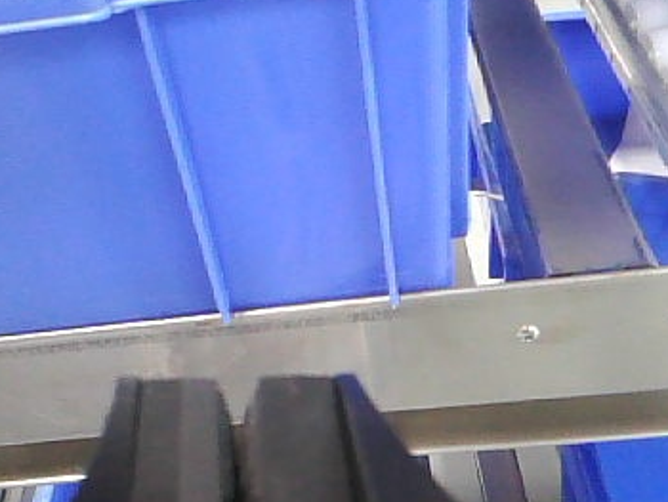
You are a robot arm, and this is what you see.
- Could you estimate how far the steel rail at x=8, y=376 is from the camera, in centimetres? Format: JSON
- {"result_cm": 38.4}
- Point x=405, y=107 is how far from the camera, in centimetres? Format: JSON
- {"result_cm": 31.3}
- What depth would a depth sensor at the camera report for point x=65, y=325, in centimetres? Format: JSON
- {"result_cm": 37.4}
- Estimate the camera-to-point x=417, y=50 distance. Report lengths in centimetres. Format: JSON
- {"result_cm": 29.8}
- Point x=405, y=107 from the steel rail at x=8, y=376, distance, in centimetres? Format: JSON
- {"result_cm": 20.0}
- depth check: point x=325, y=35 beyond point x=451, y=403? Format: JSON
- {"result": false}
